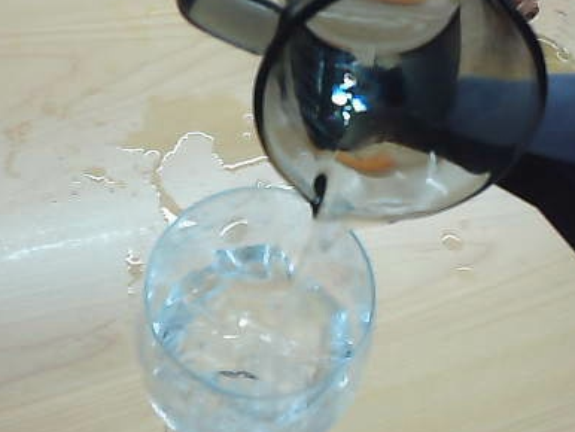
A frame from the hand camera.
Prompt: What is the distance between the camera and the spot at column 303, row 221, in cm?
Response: approx. 42.3 centimetres

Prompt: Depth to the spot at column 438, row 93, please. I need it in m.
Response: approx. 0.149 metres

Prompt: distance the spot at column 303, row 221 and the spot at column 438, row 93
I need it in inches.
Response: approx. 10.9 inches

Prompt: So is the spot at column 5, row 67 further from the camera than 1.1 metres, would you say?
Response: no

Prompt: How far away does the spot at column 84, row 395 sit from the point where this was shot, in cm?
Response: approx. 36.2 centimetres

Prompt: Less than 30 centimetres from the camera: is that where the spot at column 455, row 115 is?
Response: yes

